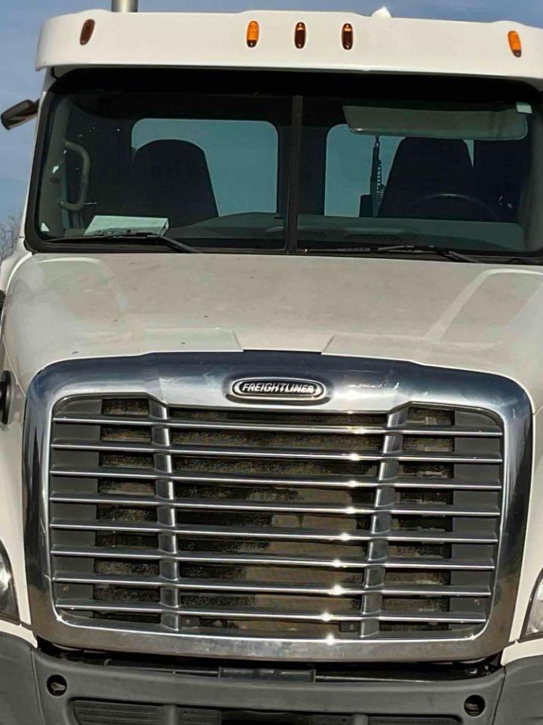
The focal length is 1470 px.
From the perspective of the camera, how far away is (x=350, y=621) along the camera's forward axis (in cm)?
397

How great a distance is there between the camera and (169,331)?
4.17 metres

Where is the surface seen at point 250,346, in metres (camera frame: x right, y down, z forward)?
(-0.06, -0.04, 4.05)

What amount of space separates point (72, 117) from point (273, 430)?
2074mm

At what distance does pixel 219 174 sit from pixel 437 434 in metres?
1.82

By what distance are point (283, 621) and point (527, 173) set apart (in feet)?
7.12

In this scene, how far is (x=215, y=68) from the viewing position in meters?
5.42

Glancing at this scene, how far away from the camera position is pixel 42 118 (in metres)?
5.52

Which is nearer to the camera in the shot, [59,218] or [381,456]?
[381,456]

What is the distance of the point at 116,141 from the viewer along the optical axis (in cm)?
549

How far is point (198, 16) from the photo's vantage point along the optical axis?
5.45 m

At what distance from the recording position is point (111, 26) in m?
5.43

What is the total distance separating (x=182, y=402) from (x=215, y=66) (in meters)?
1.89

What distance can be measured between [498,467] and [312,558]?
558 mm

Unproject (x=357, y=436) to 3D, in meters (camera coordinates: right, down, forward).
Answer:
(0.23, 0.20, 3.92)

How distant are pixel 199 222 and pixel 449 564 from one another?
6.12 feet

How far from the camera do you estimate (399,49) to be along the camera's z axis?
211 inches

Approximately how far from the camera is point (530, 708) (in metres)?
3.92

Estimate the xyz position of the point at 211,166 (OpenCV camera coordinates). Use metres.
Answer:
(-0.22, -0.72, 5.36)

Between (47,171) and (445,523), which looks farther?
(47,171)

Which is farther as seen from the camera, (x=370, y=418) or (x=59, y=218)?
(x=59, y=218)
